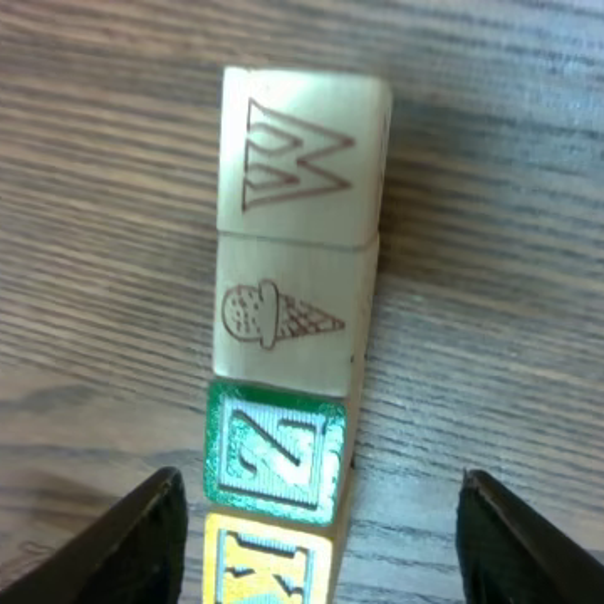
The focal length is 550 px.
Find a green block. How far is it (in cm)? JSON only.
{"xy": [277, 430], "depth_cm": 11.3}
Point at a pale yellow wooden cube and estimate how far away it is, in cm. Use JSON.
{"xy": [307, 119], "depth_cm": 9.7}
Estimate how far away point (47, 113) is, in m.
0.139
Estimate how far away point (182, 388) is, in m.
0.151
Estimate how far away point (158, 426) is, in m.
0.155
